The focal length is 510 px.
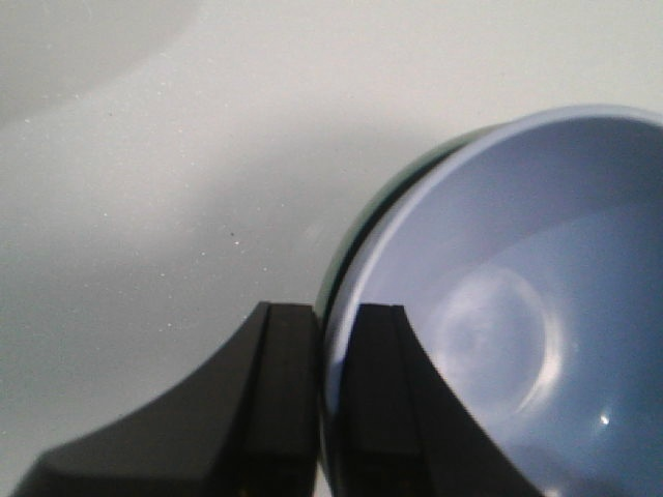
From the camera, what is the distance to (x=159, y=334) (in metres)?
0.180

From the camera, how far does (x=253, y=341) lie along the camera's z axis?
0.094 meters

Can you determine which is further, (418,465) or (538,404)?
(538,404)

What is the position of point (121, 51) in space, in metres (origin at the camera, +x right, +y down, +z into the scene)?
(-0.075, -0.062, 0.183)

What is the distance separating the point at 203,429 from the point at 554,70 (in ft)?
0.653

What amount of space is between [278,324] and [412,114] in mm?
121

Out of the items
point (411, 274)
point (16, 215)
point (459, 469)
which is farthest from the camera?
point (16, 215)

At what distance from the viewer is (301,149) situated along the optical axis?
19.0 cm

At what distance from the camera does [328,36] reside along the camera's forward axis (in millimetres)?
195

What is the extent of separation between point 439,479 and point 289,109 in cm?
15.0

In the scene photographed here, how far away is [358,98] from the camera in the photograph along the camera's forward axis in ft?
0.641

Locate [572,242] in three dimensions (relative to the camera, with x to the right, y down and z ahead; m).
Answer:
(0.076, 0.005, 0.162)

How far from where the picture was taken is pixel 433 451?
0.071 m

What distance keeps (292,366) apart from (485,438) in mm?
34

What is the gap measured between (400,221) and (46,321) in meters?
0.129

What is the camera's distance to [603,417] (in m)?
0.164

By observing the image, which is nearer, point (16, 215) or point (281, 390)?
point (281, 390)

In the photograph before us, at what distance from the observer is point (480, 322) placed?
0.551 ft

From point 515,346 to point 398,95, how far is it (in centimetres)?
10.1

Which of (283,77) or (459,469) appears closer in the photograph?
(459,469)

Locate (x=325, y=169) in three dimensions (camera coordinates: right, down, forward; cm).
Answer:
(-0.2, -2.1, 19.1)

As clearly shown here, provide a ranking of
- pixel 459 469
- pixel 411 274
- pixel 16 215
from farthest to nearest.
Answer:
pixel 16 215
pixel 411 274
pixel 459 469

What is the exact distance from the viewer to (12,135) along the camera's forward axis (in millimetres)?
176
